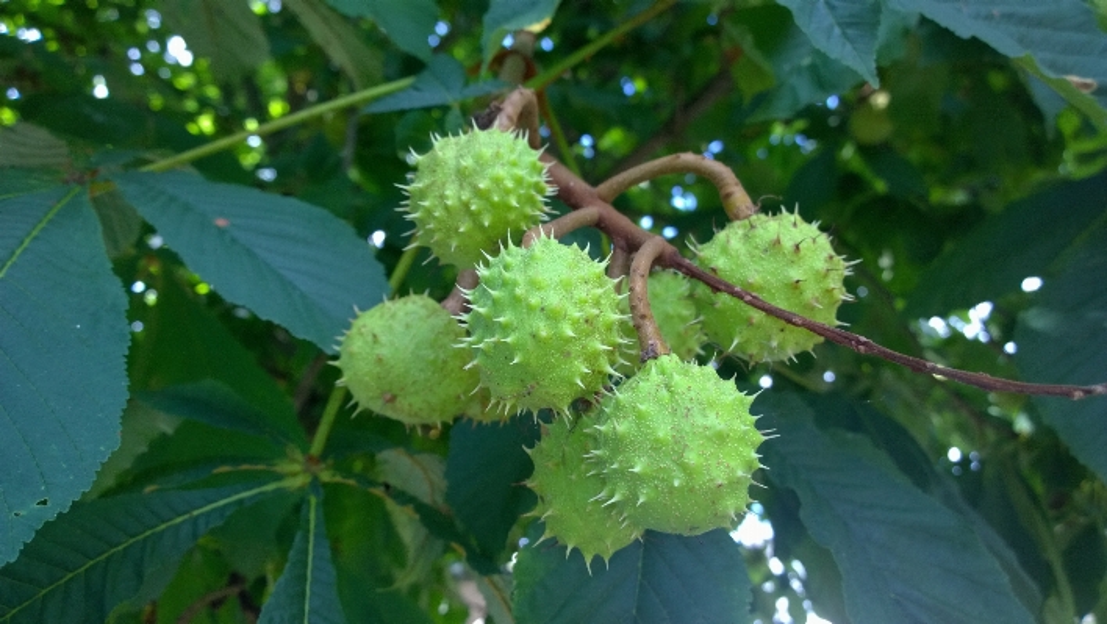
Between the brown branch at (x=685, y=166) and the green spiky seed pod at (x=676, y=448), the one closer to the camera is the green spiky seed pod.
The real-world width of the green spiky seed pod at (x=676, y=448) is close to 47 millimetres.
